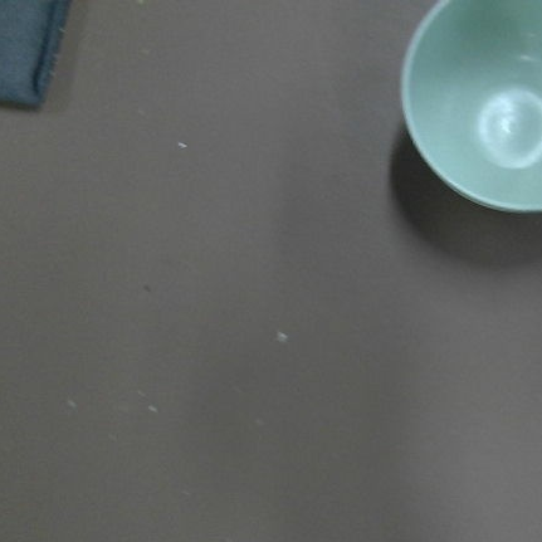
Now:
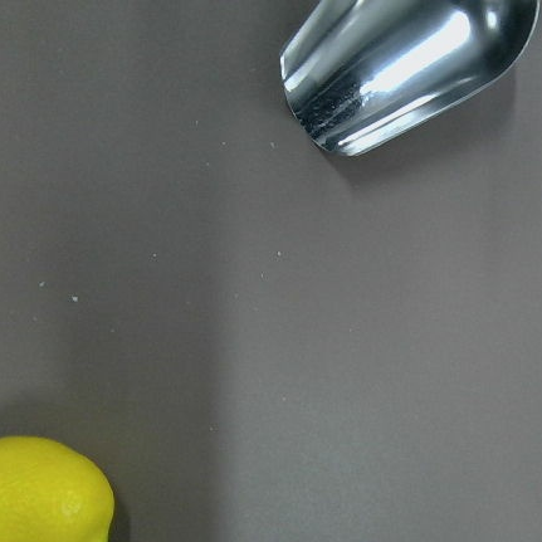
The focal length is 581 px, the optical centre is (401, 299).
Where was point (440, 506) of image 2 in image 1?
out of view
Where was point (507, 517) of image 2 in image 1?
out of view
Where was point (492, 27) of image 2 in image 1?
out of view
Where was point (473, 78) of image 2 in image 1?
out of view
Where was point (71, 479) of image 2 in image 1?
out of view
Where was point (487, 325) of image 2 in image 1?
out of view
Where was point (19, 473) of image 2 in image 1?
out of view
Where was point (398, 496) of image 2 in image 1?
out of view
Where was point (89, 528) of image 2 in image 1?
out of view
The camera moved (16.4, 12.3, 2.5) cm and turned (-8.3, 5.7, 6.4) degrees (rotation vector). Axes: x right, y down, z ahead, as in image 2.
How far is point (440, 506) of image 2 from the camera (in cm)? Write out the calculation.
Same point in image 1: out of view, so can't triangulate
Depth by eye: about 36.5 cm
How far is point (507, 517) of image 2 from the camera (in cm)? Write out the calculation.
Same point in image 1: out of view, so can't triangulate
Depth by eye: about 36.9 cm
